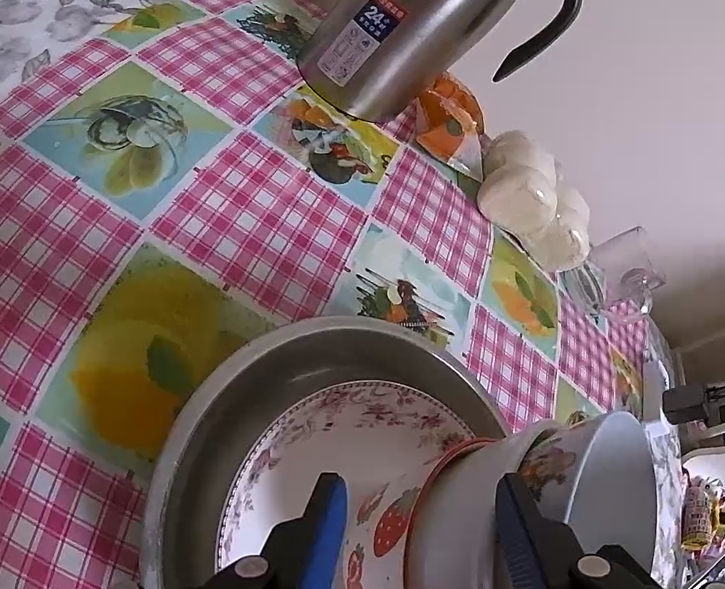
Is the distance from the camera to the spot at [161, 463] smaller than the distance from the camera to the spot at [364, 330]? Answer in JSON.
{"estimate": true}
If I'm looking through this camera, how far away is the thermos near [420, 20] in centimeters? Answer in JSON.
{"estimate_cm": 31.4}
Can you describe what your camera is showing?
My gripper is over a metal basin of decorated white dishes on a table with a pink checked, fruit-printed cloth, with a few other items near the wall.
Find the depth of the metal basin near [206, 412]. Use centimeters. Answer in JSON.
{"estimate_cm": 15.0}
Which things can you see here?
metal basin, floral dishes, steel container, glass mug, patterned tablecloth
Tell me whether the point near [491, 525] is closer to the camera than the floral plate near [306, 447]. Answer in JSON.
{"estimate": true}
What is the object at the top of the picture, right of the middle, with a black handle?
It is a shiny steel container with a label on its side.
